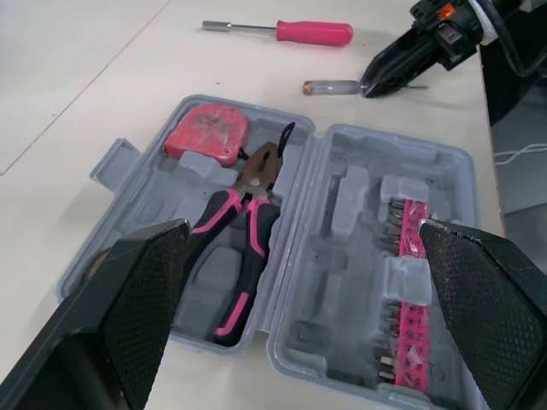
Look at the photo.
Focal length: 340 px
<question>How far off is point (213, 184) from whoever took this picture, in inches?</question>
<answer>10.0 in</answer>
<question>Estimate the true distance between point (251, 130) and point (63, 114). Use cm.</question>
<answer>17.6 cm</answer>
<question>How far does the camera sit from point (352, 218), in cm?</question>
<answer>23.4 cm</answer>
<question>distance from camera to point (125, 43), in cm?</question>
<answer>37.7 cm</answer>
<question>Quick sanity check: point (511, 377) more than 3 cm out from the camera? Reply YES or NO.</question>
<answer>YES</answer>
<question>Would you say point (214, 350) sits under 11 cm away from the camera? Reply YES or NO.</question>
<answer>NO</answer>
